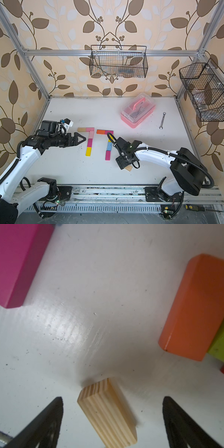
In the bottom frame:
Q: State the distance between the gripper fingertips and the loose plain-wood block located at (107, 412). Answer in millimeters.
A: That's about 20 mm.
